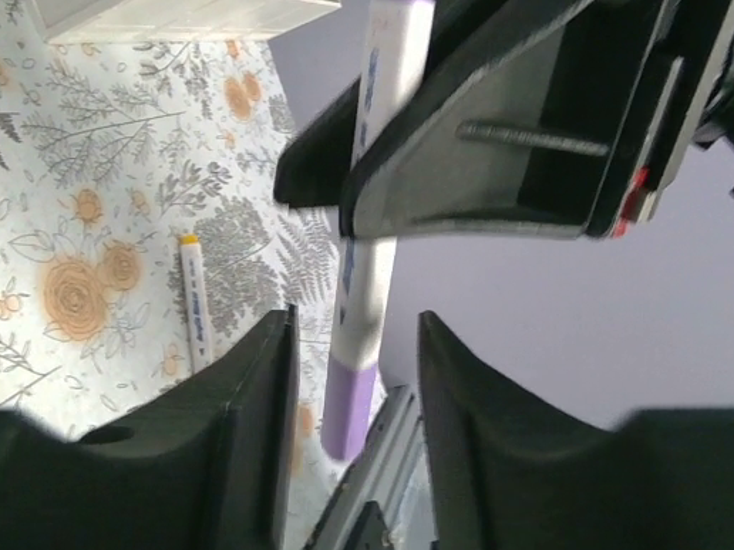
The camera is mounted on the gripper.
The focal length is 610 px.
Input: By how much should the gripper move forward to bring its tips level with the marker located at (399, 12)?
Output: 0.029 m.
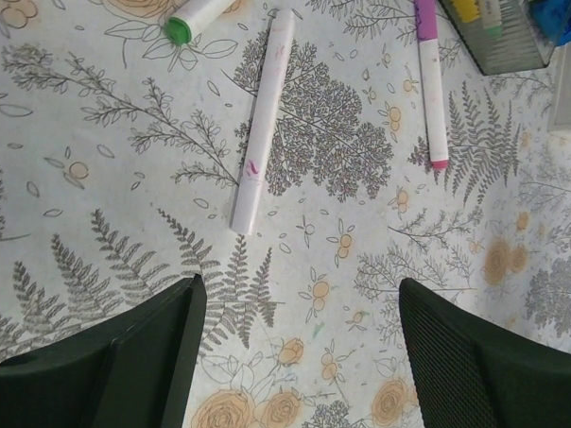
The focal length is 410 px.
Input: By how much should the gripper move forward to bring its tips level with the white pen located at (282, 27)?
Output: 0.145 m.
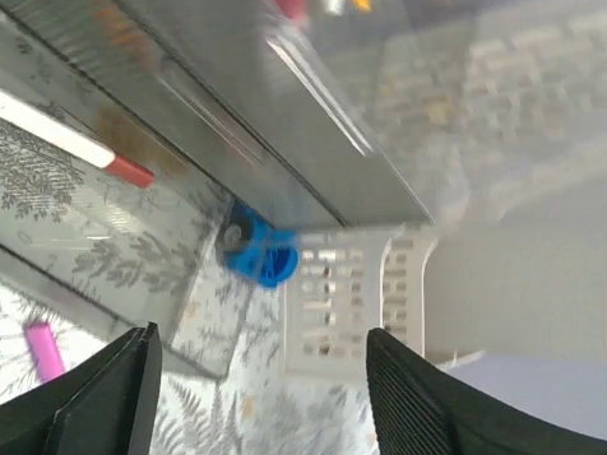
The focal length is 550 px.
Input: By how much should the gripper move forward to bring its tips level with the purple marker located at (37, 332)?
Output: 0.068 m.
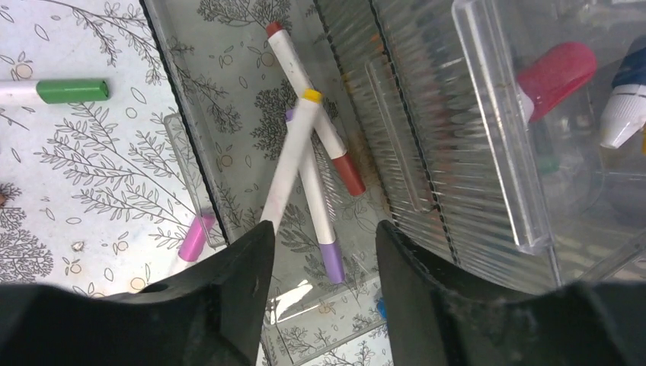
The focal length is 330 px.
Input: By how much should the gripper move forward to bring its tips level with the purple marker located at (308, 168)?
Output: 0.067 m.
